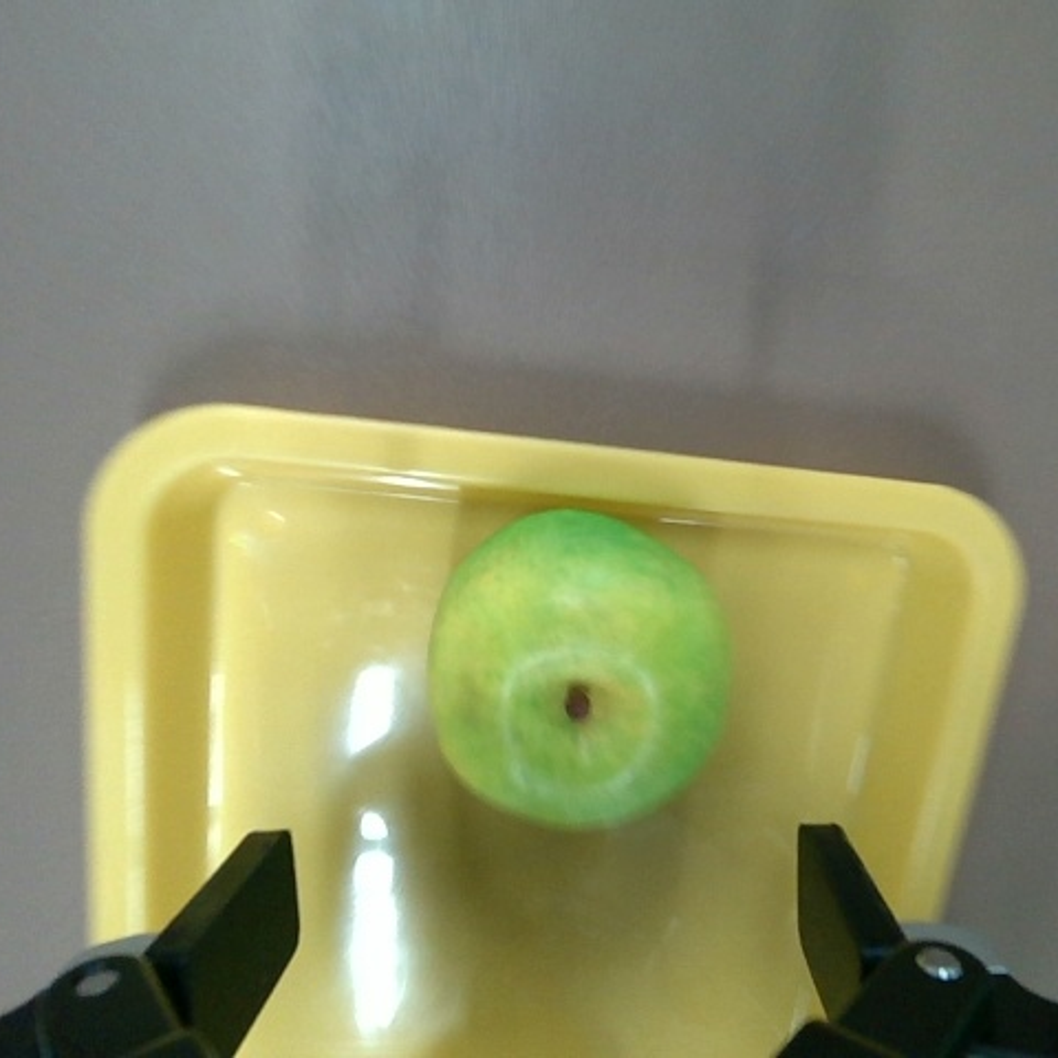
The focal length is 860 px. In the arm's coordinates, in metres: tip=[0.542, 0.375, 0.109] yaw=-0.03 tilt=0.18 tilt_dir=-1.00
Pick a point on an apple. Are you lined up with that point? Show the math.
Apple: at (580, 697)
Spot straight below the gripper: (538, 733)
Offset right in the picture ~ 0.011 m
Offset up in the picture ~ 0.008 m
Picture right, in the arm's axes = (cos(yaw), sin(yaw)) = (cos(-0.03), sin(-0.03)) = (1.000, -0.030)
Picture up, in the arm's axes = (-sin(yaw), cos(yaw)) = (0.030, 1.000)
Move = offset right * picture right + offset up * picture up = 0.011 * (1.000, -0.030) + 0.008 * (0.030, 1.000) = (0.011, 0.008) m
New position = tip + move = (0.542, 0.375) + (0.011, 0.008) = (0.553, 0.383) m
Distance to move = sqrt(0.011**2 + 0.008**2) = 0.014 m
Lined up (within 0.02 m)? 0.014 < 0.02, so yes
